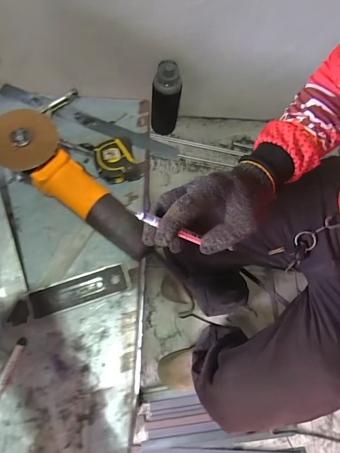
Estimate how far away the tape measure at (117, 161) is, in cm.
54.9
